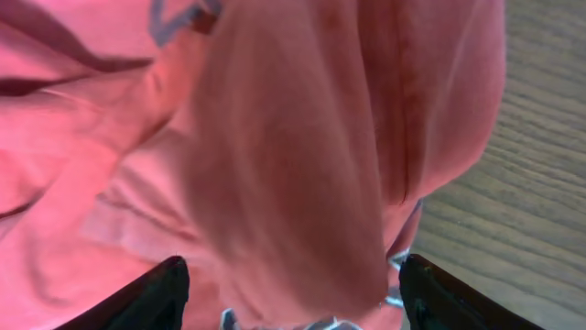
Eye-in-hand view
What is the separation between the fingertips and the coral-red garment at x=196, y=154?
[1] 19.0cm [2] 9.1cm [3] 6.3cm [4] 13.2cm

[3]

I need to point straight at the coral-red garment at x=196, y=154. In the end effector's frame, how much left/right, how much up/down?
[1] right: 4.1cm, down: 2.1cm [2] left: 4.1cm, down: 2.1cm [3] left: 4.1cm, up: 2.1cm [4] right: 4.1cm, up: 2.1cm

[3]

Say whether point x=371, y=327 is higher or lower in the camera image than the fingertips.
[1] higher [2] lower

[2]

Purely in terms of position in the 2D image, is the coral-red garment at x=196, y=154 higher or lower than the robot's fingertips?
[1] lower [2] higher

[2]

